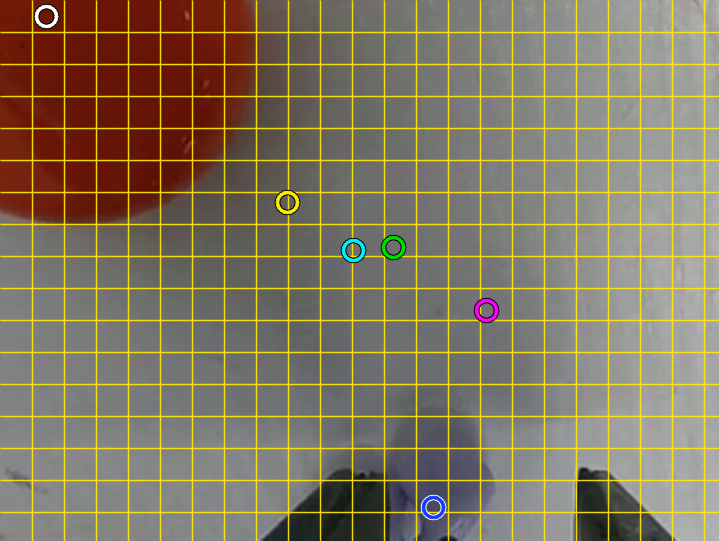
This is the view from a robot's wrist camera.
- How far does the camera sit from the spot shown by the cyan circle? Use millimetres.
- It's roughly 151 millimeters from the lens.
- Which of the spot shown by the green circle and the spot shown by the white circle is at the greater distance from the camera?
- The spot shown by the green circle, it's more distant.
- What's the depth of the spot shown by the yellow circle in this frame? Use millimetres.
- The spot shown by the yellow circle sits about 149 millimeters away.
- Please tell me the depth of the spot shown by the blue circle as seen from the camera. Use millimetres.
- It's roughly 160 millimeters from the lens.
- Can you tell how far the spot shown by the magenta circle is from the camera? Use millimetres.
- 153 millimeters.
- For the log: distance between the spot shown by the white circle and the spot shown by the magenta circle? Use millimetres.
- They're about 73 millimeters apart.
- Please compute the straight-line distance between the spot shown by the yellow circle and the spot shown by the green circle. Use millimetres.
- Close to 17 millimeters.
